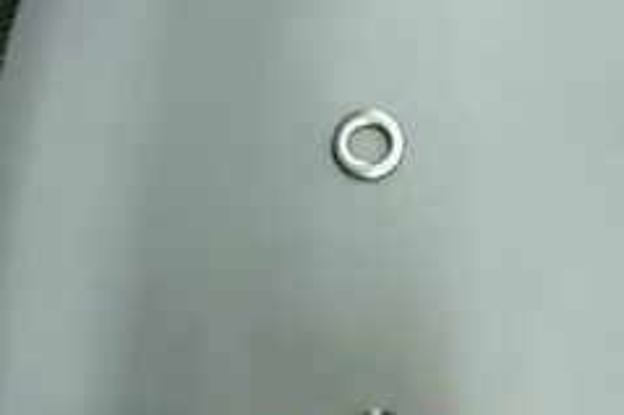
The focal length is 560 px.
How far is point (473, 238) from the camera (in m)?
0.144
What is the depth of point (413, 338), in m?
0.138
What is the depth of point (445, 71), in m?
0.154
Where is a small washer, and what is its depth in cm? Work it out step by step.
Position in the image: (372, 170)
Endpoints: (332, 144), (403, 144)
Size in the image = 403 − 332 = 71 px
Real size ≈ 1.9 cm
Distance from the camera = focal length × real size / size in the image = 560 × 1.9 / 71 = 15.0 cm
